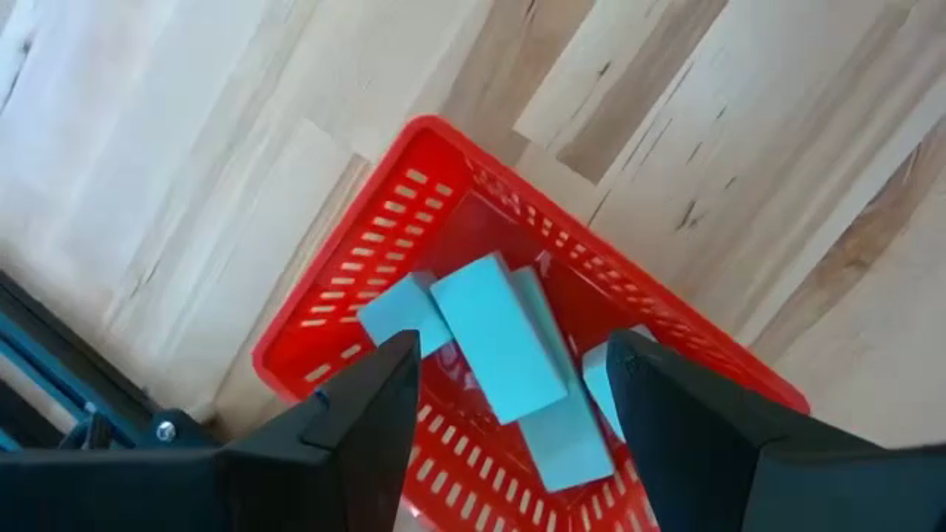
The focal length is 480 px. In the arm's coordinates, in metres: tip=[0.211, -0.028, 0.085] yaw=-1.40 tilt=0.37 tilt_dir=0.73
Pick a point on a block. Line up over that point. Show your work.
Block: pixel (491, 324)
Where the gripper would land: (545, 311)
Error right in the image ~ -0.019 m
Error up in the image ~ -0.003 m
Image right, in the arm's axes = (cos(yaw), sin(yaw)) = (cos(-1.40), sin(-1.40)) = (0.170, -0.985)
Image up, in the arm's axes = (-sin(yaw), cos(yaw)) = (0.985, 0.170)
Move = error right * image right + error up * image up = -0.019 * (0.170, -0.985) + (-0.003) * (0.985, 0.170) = (-0.006, 0.018) m
New position = tip + move = (0.211, -0.028) + (-0.006, 0.018) = (0.205, -0.010) m
Distance to move = sqrt((-0.006)**2 + 0.018**2) = 0.019 m
Already lined up (within 0.02 m)? 0.019 < 0.02, so yes
